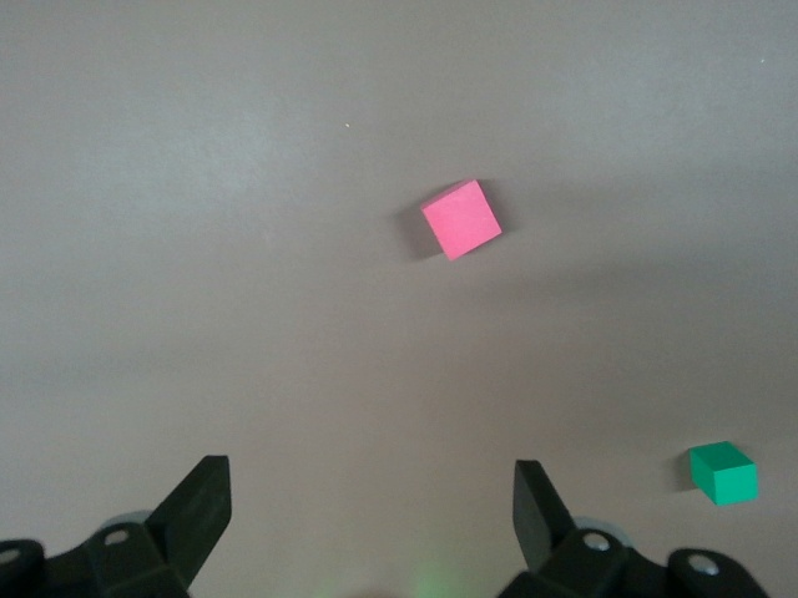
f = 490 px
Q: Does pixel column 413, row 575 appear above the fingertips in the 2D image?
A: no
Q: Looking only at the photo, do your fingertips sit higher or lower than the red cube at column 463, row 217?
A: lower
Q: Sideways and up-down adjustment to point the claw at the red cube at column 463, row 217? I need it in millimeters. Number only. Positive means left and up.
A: (-69, 120)
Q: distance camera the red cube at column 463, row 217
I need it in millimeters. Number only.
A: 476
